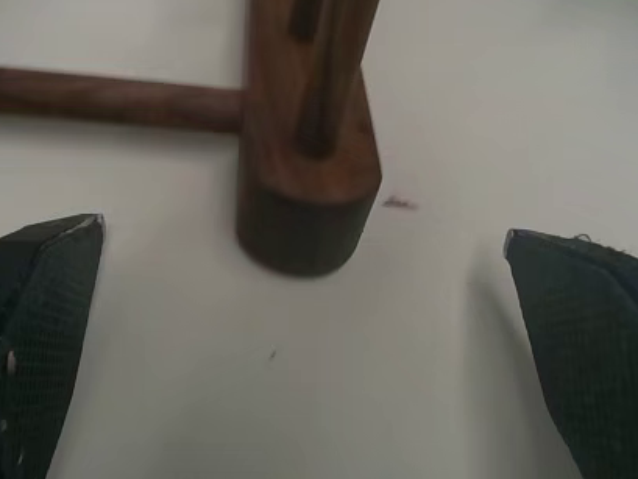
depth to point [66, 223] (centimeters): 9.1
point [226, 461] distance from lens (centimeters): 9.1
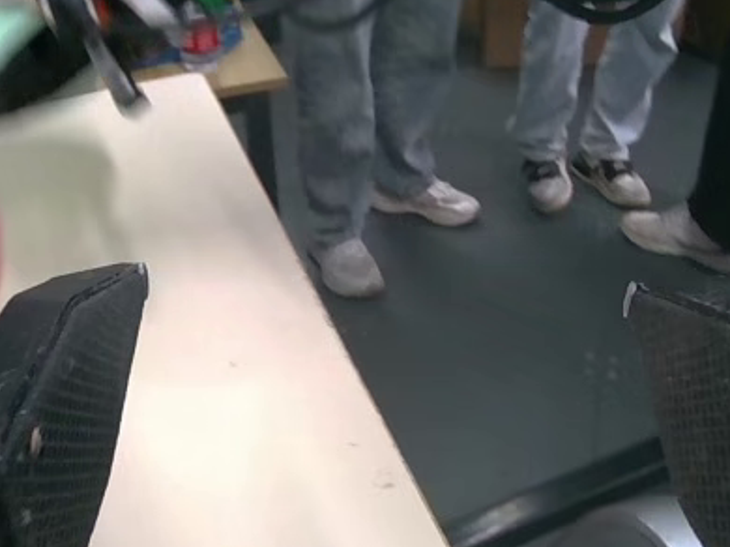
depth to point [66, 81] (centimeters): 36.1
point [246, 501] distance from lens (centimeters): 28.5
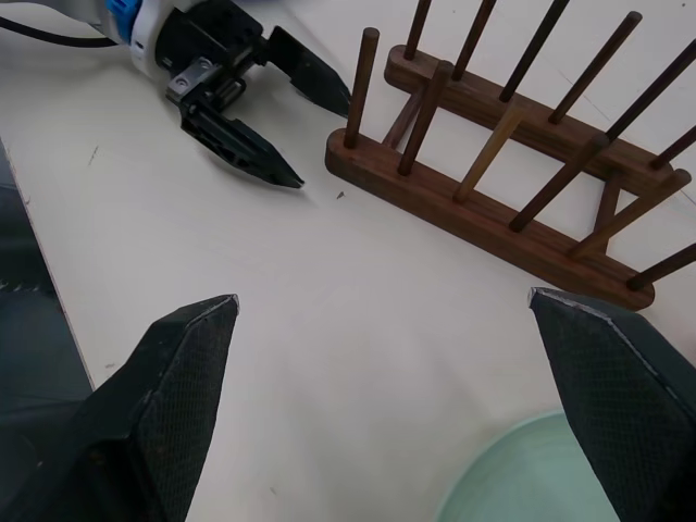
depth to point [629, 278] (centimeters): 24.9
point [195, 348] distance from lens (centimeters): 7.7
